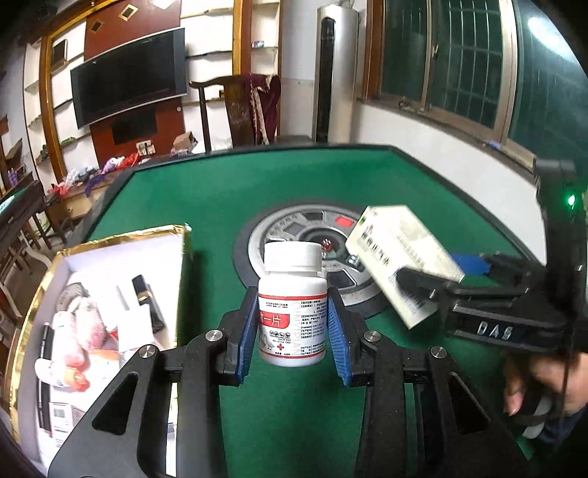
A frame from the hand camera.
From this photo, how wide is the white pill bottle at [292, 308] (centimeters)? roughly 3.1 cm
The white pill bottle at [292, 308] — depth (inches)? roughly 3.7 in
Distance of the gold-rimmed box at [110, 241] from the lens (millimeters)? roughly 226 mm
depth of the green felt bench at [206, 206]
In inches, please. roughly 14.1 in
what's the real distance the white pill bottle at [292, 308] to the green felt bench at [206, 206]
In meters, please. roughly 0.311 m
